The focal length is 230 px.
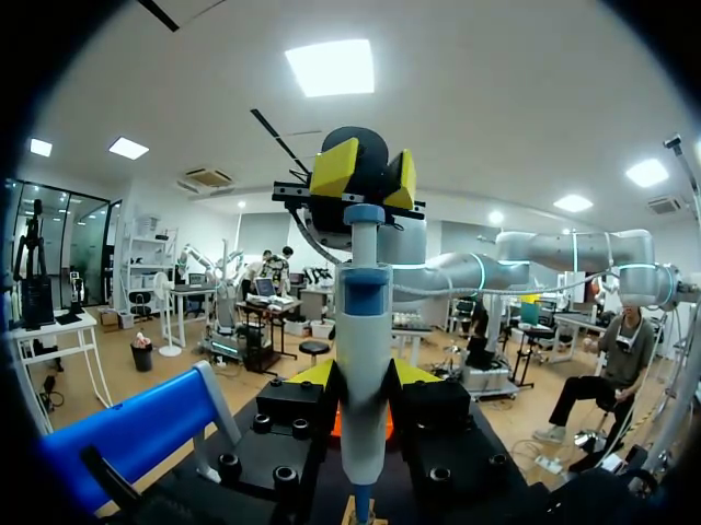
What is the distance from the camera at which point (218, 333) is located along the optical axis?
228.6 centimetres

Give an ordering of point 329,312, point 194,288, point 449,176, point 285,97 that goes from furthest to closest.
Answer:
1. point 329,312
2. point 449,176
3. point 194,288
4. point 285,97

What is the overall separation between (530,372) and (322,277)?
13.631 ft

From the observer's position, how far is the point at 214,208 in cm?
490.3

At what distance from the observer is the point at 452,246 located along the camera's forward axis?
17.165 ft

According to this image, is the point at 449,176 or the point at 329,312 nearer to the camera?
the point at 449,176

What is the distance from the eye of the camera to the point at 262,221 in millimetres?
5311

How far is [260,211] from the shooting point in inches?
209.82

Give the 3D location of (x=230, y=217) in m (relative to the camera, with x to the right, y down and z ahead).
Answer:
(-3.630, -1.580, 5.591)

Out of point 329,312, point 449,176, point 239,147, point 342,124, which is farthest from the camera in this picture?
point 329,312

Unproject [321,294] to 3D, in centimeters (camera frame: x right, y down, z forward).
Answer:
(-69.7, 36.6, 401.9)

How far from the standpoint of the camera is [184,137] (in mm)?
1804

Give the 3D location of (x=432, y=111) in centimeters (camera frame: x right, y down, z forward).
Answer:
(64.2, -148.3, 166.0)

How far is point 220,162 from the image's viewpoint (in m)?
2.69

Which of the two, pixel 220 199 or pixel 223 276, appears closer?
pixel 223 276

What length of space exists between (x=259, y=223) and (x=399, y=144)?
4201 mm

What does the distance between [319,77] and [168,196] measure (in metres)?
4.27

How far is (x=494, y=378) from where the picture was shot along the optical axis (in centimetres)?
179.5

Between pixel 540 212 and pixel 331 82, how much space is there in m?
4.31

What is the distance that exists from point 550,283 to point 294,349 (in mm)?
6030

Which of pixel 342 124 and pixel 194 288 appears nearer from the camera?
pixel 342 124

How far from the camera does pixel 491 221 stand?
473.9cm

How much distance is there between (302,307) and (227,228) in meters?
3.53
